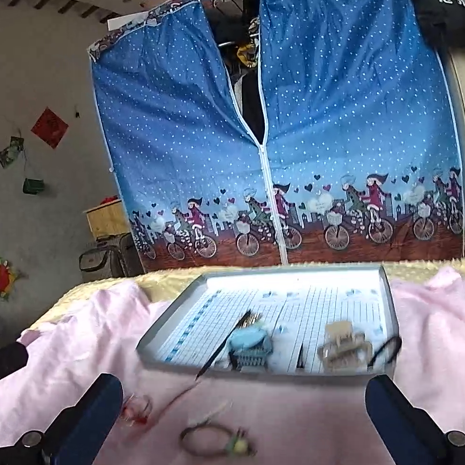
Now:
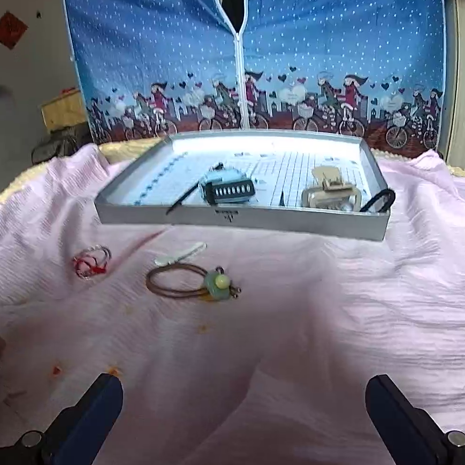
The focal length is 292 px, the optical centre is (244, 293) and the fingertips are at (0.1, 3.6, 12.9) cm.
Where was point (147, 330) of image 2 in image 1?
out of view
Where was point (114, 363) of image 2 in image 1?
out of view
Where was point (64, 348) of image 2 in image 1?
out of view
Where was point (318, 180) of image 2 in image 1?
[330, 337]
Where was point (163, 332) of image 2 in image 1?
out of view
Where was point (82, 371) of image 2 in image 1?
out of view
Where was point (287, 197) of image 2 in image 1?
[307, 348]
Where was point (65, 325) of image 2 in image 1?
out of view
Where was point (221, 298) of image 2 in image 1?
[240, 457]
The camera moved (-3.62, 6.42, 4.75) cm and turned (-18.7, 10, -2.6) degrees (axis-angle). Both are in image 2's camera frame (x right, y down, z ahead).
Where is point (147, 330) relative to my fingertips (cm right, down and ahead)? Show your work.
Same point in image 1: out of view, so can't triangulate
Depth by eye ≈ 18.2 cm
Right of the camera ≈ -6.3 cm
Down from the camera ≈ 2.4 cm
From the fingertips = (right, down, depth) - fingertips = (-6.3, 2.4, 18.2) - (0.1, 3.6, 12.9) = (-6.4, -1.2, 5.3) cm
Between the fingers? no
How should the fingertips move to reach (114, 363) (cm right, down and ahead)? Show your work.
Same point in image 1: out of view, so can't triangulate
Depth by eye ≈ 15.2 cm
Right of the camera ≈ -7.4 cm
Down from the camera ≈ 4.0 cm
From the fingertips = (right, down, depth) - fingertips = (-7.4, 4.0, 15.2) - (0.1, 3.6, 12.9) = (-7.5, 0.4, 2.3) cm
Between the fingers? no
